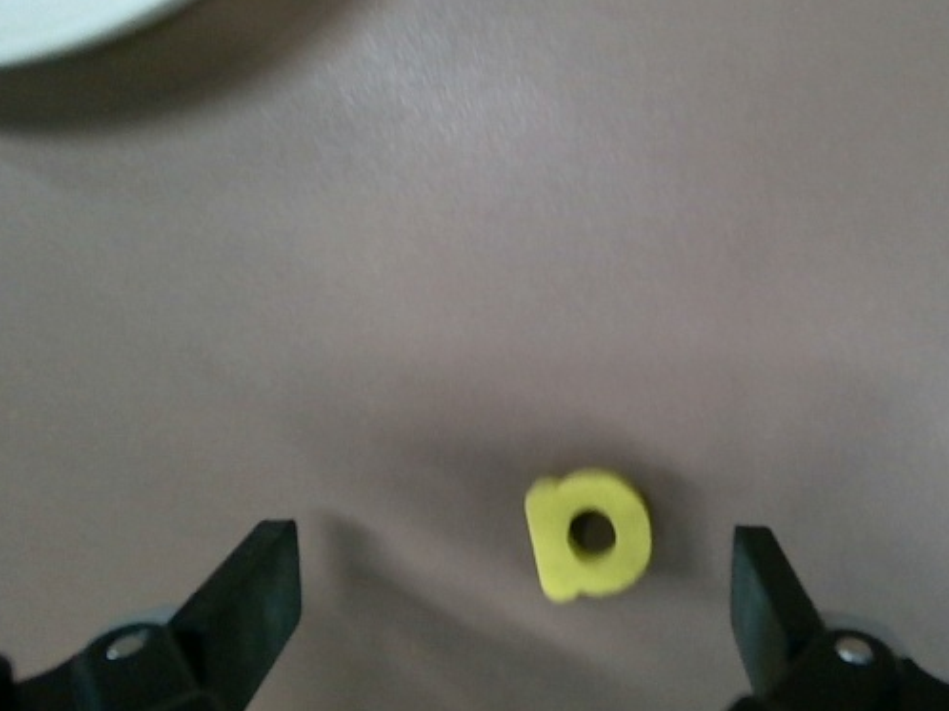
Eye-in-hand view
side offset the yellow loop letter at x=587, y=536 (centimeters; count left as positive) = -1.4
